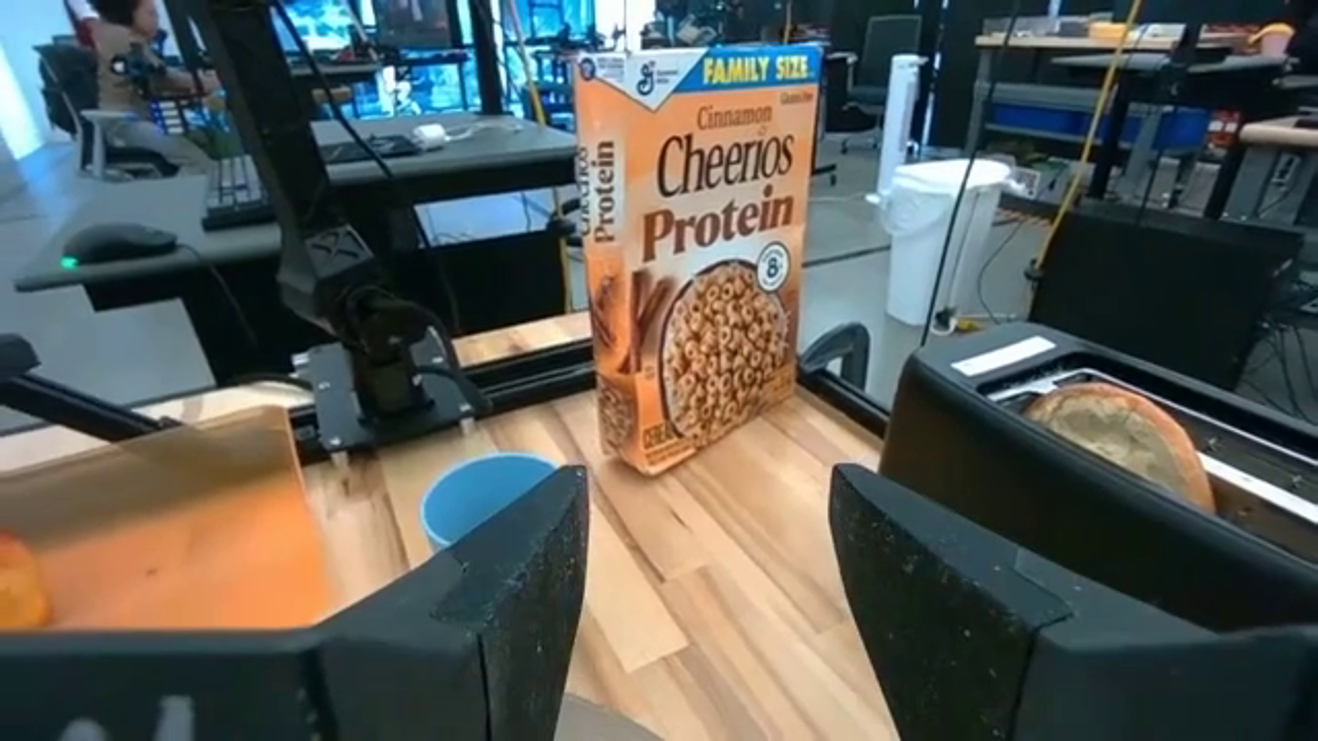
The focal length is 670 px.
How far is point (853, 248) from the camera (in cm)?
346.1
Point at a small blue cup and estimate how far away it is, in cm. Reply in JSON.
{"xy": [482, 484], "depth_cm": 37.8}
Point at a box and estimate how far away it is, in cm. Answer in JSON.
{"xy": [692, 114], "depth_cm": 43.7}
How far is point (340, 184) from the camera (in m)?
0.917
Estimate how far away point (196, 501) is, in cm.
48.6
